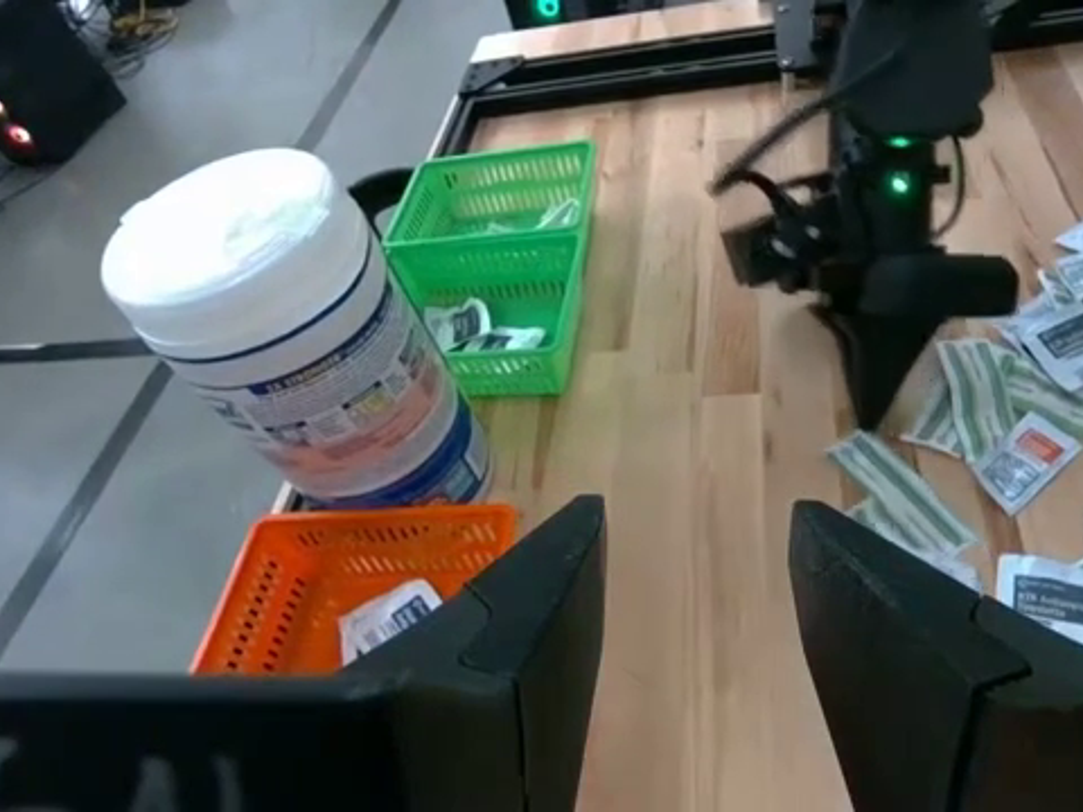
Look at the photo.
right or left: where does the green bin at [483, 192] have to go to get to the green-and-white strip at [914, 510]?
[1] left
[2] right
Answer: 2
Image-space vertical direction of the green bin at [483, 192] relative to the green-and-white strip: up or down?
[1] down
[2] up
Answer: 2
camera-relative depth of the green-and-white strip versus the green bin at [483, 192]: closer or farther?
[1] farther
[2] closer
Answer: 2
